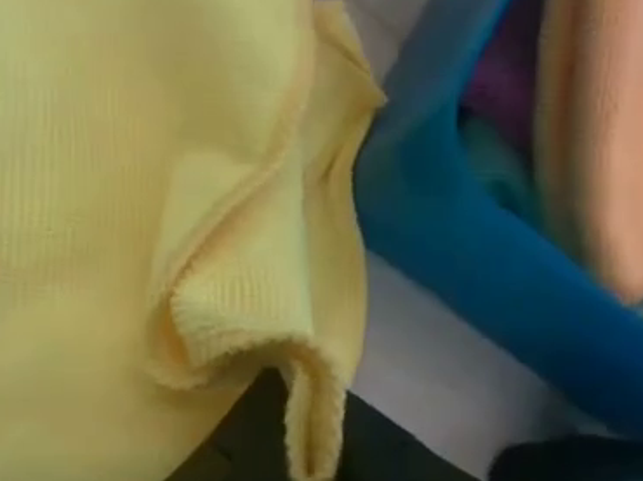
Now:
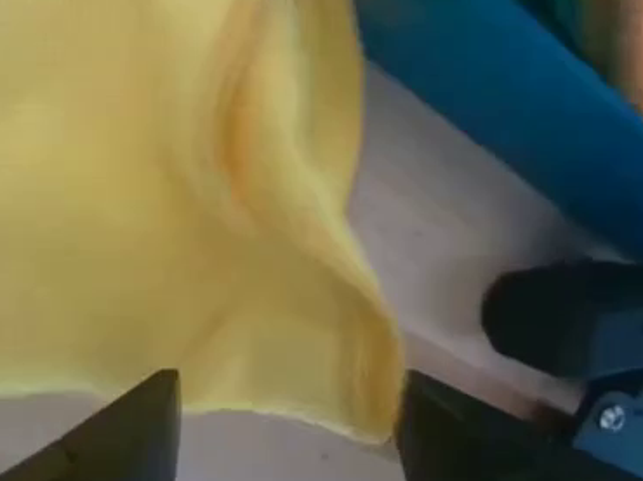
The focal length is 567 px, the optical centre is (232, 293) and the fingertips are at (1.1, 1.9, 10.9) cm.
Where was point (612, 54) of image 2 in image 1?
[579, 249]
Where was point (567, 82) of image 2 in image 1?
[549, 268]
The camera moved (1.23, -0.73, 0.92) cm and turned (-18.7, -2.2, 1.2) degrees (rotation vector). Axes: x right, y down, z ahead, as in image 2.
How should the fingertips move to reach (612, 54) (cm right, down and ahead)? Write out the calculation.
Same point in image 1: (579, 249)
Lens distortion: small
With the camera's turn undone = (579, 249) rotated by (18.7, 2.2, -1.2) degrees = (639, 38)
Disparity in x = 639 - 612 = 27 px
Pixels from centre = 639 - 232 = 407 px
Depth = (focal length × move right - pixels from centre × move ahead) / disparity = (567 × 1.23 - 407 × 0.92) / 27 = (697.41 - 374.44) / 27 = 322.97 / 27 = 12.0 cm
Right of the camera ≈ 8.2 cm
Down from the camera ≈ -5.1 cm
Offset = (right, down, depth) - fingertips = (8.2, -5.1, 12.0) - (1.1, 1.9, 10.9) = (7.1, -7.0, 1.1) cm
Between the fingers? no
